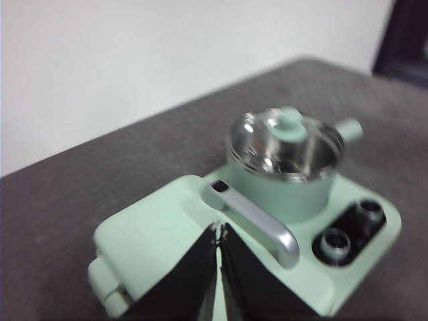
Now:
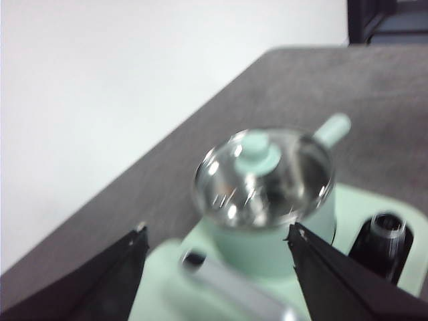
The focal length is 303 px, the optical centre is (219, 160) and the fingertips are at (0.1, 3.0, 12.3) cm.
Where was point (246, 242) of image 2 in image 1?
[261, 184]
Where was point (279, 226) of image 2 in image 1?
[289, 180]
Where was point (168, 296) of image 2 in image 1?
[189, 209]
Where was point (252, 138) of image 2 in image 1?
[289, 112]
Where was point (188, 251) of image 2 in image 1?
[215, 180]
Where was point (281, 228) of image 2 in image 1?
[290, 181]
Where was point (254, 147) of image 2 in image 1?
[289, 119]
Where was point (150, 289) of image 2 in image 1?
[174, 202]
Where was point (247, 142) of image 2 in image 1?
[285, 113]
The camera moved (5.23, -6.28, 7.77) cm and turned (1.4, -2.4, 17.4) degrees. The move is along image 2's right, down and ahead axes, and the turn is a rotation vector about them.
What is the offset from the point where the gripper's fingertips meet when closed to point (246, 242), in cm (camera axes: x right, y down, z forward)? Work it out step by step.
Same point in image 1: (261, 184)
Lens distortion: small
With the camera's turn undone = (261, 184) rotated by (-1.4, 2.4, -17.4) degrees = (280, 176)
Disparity in y = 176 - 242 = -66 px
Pixels from centre = 176 - 160 = 16 px
Depth = (focal length · move down - pixels from centre · move ahead) / disparity = (303 · (-6.28) - 16 · 7.77) / (-66) = (-1902.84 - 124.32) / (-66) = -2027.16 / (-66) = 30.7 cm
Right of the camera = (x - centre x) · depth / focal length = (246 - 219) · 30.7 / 303 = 2.7 cm
Down from the camera = (y - centre y) · depth / focal length = (242 - 160) · 30.7 / 303 = 8.3 cm
Offset = (right, down, depth) - fingertips = (2.7, 8.3, 30.7) - (0.1, 3.0, 12.3) = (2.6, 5.3, 18.4) cm
Between the fingers? no
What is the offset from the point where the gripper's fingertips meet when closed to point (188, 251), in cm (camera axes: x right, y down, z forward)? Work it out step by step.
Same point in image 1: (215, 180)
Lens distortion: small
With the camera's turn undone = (215, 180) rotated by (-1.4, 2.4, -17.4) degrees = (235, 186)
Disparity in y = 186 - 251 = -65 px
Pixels from centre = 186 - 160 = 26 px
Depth = (focal length · move down - pixels from centre · move ahead) / disparity = (303 · (-6.28) - 26 · 7.77) / (-65) = (-1902.84 - 202.02) / (-65) = -2104.86 / (-65) = 32.4 cm
Right of the camera = (x - centre x) · depth / focal length = (188 - 219) · 32.4 / 303 = -3.3 cm
Down from the camera = (y - centre y) · depth / focal length = (251 - 160) · 32.4 / 303 = 9.7 cm
Offset = (right, down, depth) - fingertips = (-3.3, 9.7, 32.4) - (0.1, 3.0, 12.3) = (-3.4, 6.7, 20.1) cm
Between the fingers? no
